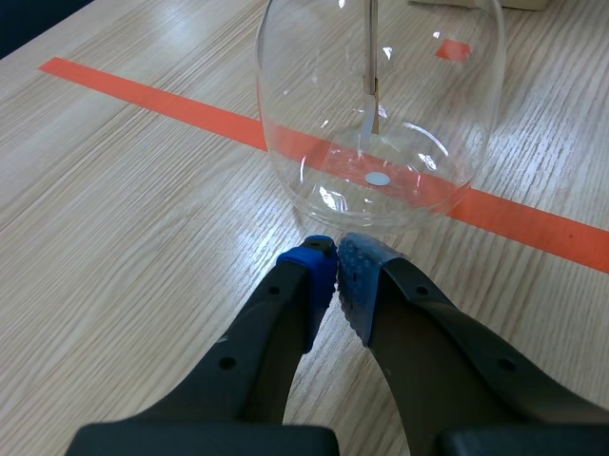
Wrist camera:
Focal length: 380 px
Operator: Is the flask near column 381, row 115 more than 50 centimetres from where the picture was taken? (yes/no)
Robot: No
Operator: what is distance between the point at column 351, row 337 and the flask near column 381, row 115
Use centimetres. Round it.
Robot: 13
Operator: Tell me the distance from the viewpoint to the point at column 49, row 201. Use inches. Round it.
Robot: 9
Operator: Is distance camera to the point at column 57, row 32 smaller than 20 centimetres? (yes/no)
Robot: No
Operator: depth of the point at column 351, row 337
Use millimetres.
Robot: 145
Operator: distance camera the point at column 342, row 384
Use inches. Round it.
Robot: 5
